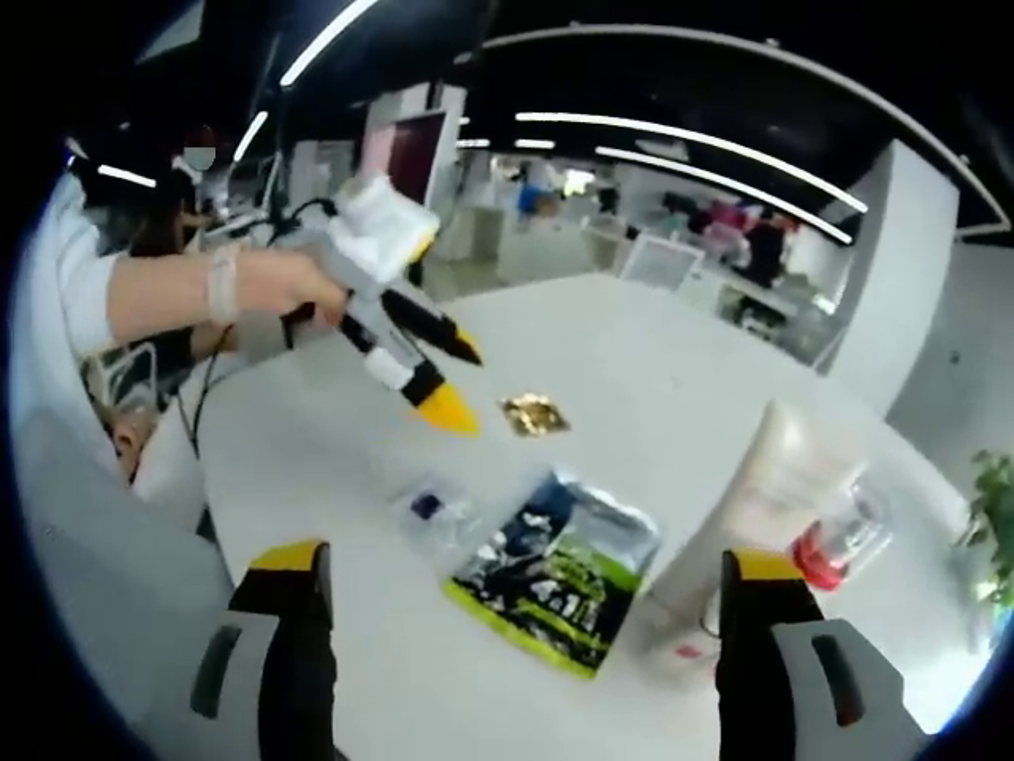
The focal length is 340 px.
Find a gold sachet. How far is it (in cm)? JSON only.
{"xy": [536, 416], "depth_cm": 37.9}
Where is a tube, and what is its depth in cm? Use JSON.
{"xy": [767, 495], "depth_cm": 11.8}
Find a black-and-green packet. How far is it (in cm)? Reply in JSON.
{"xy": [567, 571], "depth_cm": 22.4}
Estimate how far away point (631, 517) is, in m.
0.275
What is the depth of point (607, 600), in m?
0.205
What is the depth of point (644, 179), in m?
3.283
